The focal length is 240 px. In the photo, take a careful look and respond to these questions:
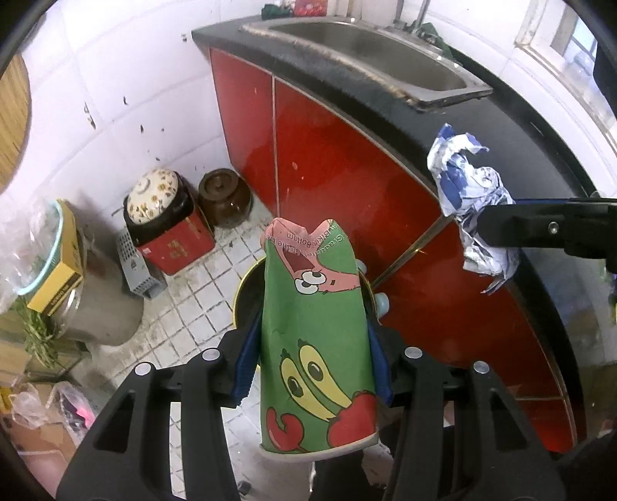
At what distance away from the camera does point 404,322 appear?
481 millimetres

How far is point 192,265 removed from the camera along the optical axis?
0.89 meters

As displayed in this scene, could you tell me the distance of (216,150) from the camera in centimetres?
85.1

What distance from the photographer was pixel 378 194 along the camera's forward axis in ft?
1.06

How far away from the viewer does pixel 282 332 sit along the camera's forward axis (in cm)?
9.3

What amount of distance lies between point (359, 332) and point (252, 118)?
58.6 centimetres

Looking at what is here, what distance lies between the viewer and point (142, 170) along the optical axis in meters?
0.67

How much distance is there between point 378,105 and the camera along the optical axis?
0.21 m

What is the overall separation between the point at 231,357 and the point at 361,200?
336mm

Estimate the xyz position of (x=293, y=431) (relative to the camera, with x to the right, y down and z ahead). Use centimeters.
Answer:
(-0.6, 6.6, 6.8)

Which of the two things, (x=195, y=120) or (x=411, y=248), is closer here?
(x=411, y=248)

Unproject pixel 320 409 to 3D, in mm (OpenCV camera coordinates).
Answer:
(4, 58, 72)

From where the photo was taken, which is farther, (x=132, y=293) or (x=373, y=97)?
(x=132, y=293)

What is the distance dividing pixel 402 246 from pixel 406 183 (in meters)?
0.12

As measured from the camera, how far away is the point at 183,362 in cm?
72.5

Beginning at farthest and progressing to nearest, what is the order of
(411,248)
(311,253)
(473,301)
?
(411,248) → (473,301) → (311,253)

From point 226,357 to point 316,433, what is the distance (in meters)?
0.04

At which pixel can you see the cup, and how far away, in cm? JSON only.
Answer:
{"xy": [314, 339], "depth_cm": 9.2}
